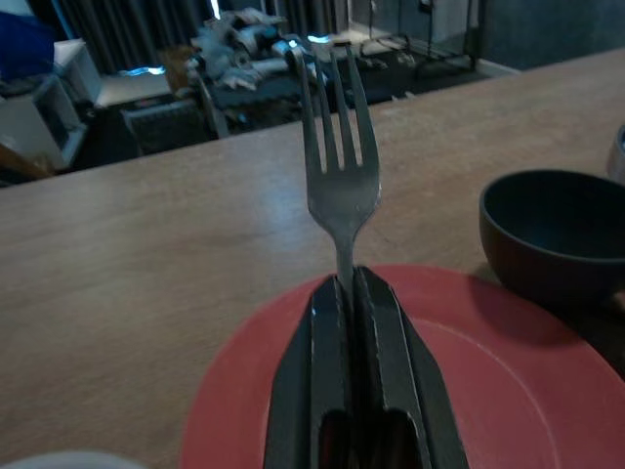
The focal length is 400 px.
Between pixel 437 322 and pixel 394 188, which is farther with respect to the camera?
pixel 394 188

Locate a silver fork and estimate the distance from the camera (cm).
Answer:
(336, 166), 12.8 cm

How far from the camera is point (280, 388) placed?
0.071 m

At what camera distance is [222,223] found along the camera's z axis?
1.166ft

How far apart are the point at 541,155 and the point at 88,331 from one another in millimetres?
417

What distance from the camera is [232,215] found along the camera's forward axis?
364 mm

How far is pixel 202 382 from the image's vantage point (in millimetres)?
209

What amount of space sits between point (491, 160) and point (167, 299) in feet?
1.058

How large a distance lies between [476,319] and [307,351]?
7.22 inches

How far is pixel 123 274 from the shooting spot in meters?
0.314

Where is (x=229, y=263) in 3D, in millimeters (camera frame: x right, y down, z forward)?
(-67, 23, 308)

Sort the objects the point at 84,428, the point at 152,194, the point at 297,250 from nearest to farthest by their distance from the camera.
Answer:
the point at 84,428 < the point at 297,250 < the point at 152,194

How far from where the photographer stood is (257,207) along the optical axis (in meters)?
0.370

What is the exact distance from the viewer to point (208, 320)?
0.259 metres

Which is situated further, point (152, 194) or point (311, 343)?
point (152, 194)

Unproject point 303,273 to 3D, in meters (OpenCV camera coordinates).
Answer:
(-0.009, 0.028, 0.286)

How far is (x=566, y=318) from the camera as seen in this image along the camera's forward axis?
0.230 meters

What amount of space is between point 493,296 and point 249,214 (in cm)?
21.5
